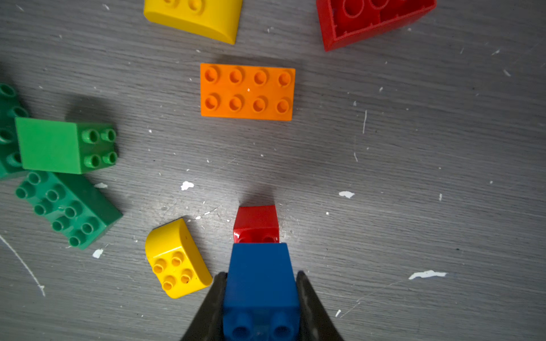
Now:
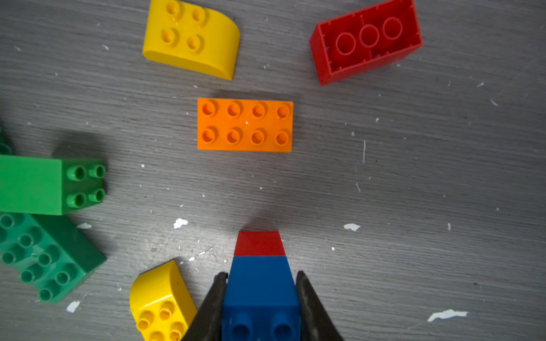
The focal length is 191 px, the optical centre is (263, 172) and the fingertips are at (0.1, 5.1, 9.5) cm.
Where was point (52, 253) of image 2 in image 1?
[76, 207]
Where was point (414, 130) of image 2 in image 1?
[418, 101]
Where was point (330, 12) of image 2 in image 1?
out of view
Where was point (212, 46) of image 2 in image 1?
[214, 7]
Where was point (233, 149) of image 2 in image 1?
[235, 117]
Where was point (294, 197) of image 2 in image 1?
[293, 165]
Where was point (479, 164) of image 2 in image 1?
[479, 137]
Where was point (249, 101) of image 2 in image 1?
[251, 67]
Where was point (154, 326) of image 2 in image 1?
[167, 271]
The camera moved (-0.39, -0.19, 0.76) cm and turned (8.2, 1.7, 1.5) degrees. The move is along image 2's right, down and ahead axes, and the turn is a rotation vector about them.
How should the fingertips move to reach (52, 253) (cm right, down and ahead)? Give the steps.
Match in image 1: (76, 207)
Lens distortion: small, but non-square pixels can throw off triangulation
Estimated depth ≈ 12.4 cm
Right of the camera ≈ -13.7 cm
Down from the camera ≈ 4.9 cm
Offset = (right, down, depth) − fingertips = (-13.7, 4.9, 12.4) − (0.1, 5.1, 9.5) = (-13.8, -0.2, 2.9) cm
Would the fingertips close on that exact spot? no
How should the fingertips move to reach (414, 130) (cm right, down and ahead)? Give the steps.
Match in image 1: (418, 101)
Lens distortion: small, but non-square pixels can throw off triangulation
Estimated depth ≈ 14.4 cm
Right of the camera ≈ 11.4 cm
Down from the camera ≈ -2.9 cm
Offset = (right, down, depth) − fingertips = (11.4, -2.9, 14.4) − (0.1, 5.1, 9.5) = (11.3, -8.0, 4.9) cm
Would the fingertips close on that exact spot? no
